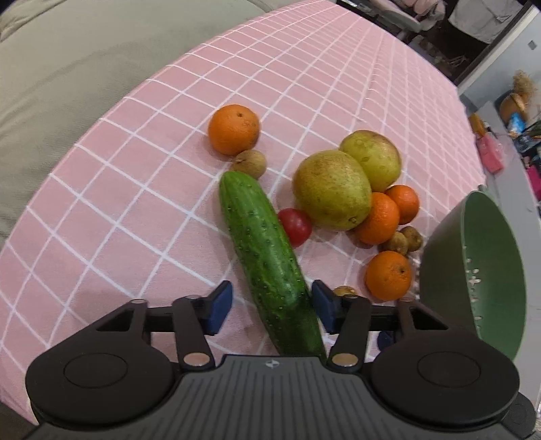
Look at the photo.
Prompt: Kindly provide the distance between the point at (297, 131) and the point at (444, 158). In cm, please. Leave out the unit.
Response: 28.5

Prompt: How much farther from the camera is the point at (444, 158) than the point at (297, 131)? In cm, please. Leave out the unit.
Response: 9.7

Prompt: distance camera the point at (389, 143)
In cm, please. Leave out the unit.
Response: 20.2

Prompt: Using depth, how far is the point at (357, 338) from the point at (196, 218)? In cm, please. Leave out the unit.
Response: 14.5

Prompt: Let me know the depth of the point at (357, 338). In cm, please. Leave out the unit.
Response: 6.9

